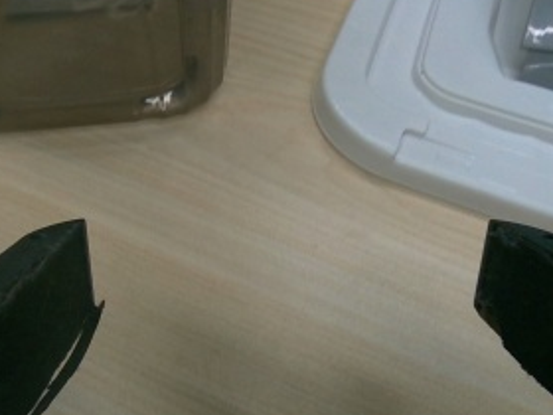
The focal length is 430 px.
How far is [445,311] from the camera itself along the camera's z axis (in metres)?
0.137

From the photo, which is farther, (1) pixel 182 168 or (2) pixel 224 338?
(1) pixel 182 168

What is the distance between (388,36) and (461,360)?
0.131m

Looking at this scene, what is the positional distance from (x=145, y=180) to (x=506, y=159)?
0.430ft

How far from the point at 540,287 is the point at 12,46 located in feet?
0.709

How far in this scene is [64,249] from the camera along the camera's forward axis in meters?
0.071

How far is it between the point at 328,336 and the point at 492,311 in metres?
0.053

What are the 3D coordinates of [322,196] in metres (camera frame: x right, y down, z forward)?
(0.016, -0.004, 0.156)

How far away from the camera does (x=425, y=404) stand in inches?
4.80

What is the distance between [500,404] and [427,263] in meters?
0.044

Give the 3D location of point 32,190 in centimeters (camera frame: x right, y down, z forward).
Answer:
(-8.8, -0.6, 14.8)

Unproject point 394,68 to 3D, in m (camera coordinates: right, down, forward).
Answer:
(0.047, -0.056, 0.177)

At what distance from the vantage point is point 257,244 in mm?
144

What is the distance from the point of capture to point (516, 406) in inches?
4.87

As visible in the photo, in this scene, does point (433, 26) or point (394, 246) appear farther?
point (433, 26)

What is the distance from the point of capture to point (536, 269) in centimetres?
7.7

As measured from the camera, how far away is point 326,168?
0.535 ft

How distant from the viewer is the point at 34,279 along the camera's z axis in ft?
0.209

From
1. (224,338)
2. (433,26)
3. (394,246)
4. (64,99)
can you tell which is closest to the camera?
(224,338)

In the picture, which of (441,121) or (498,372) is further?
(441,121)

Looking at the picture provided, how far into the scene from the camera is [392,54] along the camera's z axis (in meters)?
0.181

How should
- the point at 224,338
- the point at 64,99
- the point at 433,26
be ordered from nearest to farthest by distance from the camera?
1. the point at 224,338
2. the point at 64,99
3. the point at 433,26

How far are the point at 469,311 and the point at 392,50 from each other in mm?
108
